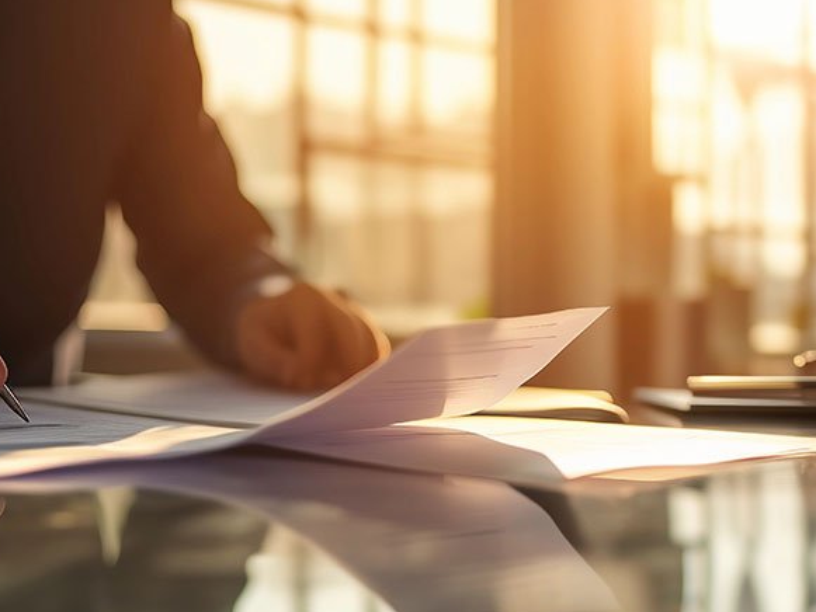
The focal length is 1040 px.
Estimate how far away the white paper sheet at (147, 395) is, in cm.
72.9
